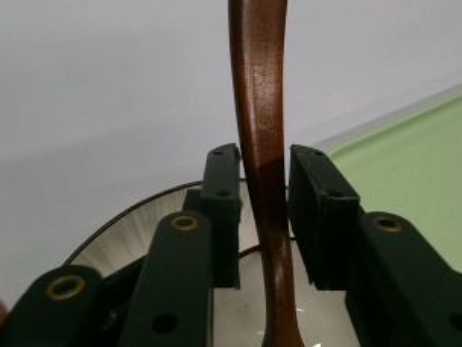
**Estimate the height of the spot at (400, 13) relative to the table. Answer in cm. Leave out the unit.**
0.0

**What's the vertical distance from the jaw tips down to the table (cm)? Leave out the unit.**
7.5

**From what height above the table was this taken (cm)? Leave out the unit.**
17.0

